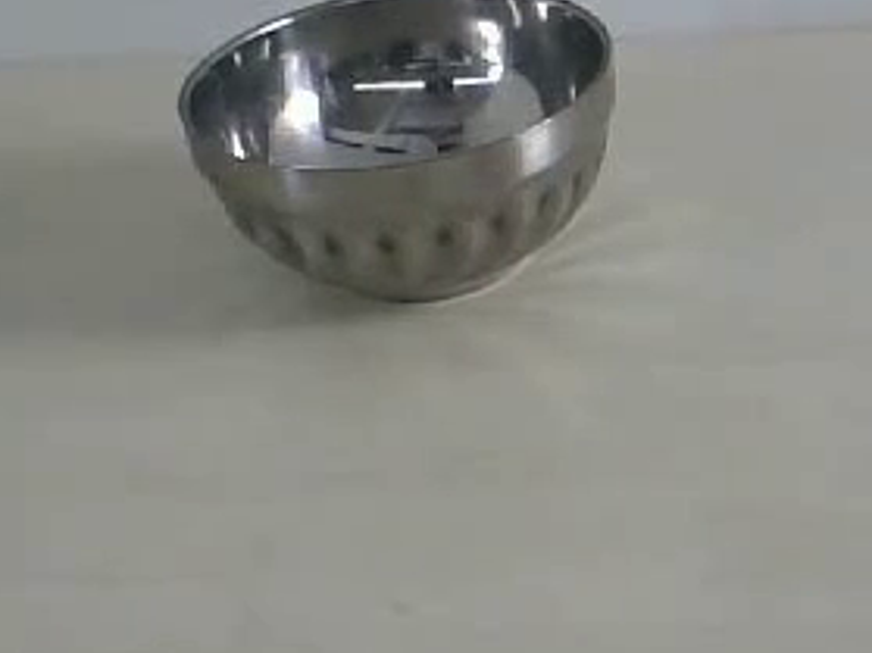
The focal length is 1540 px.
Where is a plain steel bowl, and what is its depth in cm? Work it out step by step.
Location: (420, 173)
Edge pixels: (198, 168), (608, 122)
Apparent size = √((608 − 198)² + (168 − 122)²) = 413 px
Physical size ≈ 12.4 cm
Distance = focal length × physical size / apparent size = 1540 × 12.4 / 413 = 46.2 cm
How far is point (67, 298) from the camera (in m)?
0.52
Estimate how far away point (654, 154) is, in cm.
57.1
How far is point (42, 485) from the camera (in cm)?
43.4
